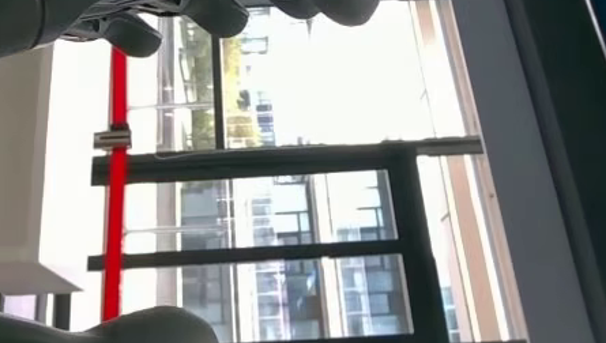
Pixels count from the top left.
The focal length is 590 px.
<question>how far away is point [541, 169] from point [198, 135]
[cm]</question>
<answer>160.5 centimeters</answer>
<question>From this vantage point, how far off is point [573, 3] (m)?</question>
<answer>2.844 meters</answer>
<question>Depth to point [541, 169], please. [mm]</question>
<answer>2750 millimeters</answer>
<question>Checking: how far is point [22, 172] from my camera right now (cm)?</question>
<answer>60.8 centimeters</answer>
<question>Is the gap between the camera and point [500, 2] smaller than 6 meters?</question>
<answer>yes</answer>
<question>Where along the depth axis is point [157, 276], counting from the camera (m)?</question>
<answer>2.771 meters</answer>
